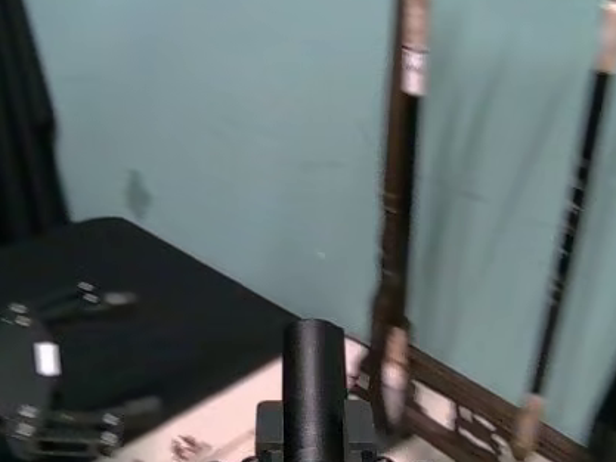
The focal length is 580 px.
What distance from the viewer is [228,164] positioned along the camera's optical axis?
21.97 inches

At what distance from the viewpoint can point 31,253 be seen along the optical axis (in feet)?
2.170

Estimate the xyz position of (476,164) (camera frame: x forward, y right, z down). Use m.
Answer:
(0.385, 0.110, -0.044)

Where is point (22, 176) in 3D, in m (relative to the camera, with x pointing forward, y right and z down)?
(0.852, -0.427, -0.082)

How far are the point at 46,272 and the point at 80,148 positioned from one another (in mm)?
207

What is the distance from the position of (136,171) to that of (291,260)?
25.3 centimetres

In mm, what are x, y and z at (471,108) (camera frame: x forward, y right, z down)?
(374, 104, -78)

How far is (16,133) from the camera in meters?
0.829

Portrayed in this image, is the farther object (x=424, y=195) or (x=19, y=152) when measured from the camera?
(x=19, y=152)

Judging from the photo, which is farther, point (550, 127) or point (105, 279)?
point (105, 279)

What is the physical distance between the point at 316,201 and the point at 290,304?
0.397ft

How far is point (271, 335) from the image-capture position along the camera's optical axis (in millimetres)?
514

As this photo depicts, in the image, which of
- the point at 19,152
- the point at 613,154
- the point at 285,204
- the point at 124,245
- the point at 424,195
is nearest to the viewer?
the point at 613,154

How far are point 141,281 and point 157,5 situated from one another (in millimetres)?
276

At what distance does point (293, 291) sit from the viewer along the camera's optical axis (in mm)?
556

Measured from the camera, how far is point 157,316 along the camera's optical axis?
54.6 cm

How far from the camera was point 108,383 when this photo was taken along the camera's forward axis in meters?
0.467

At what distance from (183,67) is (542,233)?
36.0 cm

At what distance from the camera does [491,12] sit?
344 millimetres

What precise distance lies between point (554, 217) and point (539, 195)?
16 millimetres

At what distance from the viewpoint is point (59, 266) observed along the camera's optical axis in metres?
0.633

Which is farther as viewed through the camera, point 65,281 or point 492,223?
point 65,281

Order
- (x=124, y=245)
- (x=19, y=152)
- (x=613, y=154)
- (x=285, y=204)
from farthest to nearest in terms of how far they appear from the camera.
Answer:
(x=19, y=152) > (x=124, y=245) > (x=285, y=204) > (x=613, y=154)
